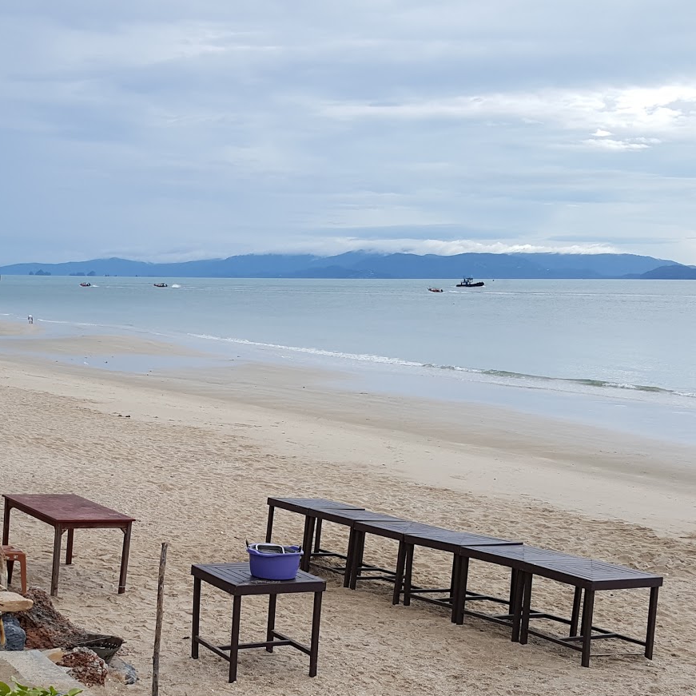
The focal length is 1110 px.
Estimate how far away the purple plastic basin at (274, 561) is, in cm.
710.5
